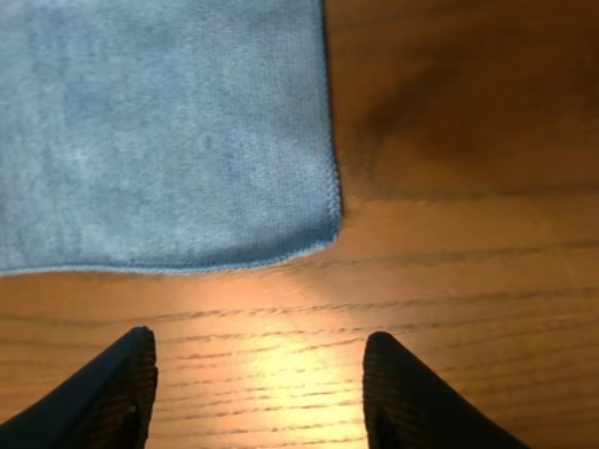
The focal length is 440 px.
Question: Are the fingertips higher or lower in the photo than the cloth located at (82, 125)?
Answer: lower

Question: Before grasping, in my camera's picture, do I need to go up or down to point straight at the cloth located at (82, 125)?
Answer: up

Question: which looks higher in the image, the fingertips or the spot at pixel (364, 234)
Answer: the spot at pixel (364, 234)

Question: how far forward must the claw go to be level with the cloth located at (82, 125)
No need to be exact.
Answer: 12 centimeters

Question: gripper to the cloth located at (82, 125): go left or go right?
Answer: left

